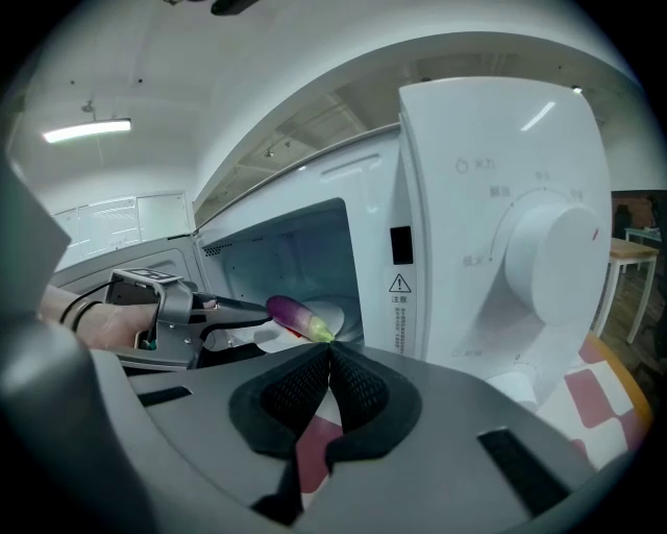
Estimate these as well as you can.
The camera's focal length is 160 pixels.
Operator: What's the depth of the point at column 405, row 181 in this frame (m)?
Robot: 0.080
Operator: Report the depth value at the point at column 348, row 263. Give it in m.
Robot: 0.397
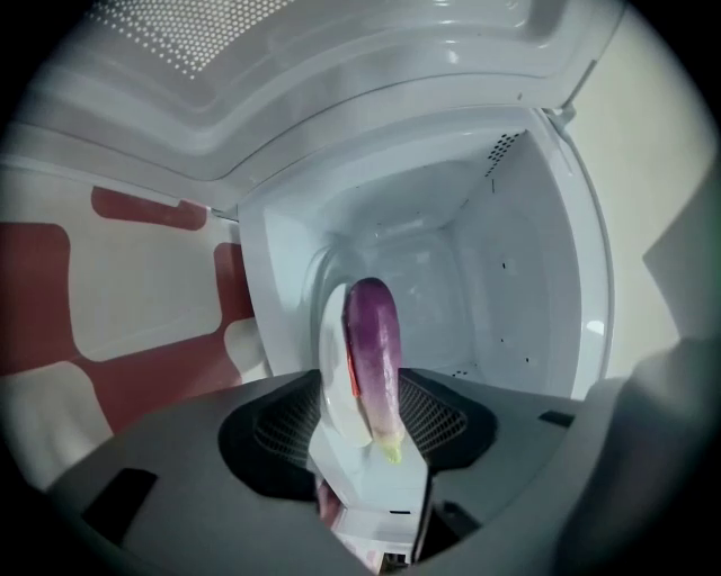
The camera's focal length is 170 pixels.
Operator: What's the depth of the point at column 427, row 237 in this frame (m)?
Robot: 0.312
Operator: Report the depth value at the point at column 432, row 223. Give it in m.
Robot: 0.280
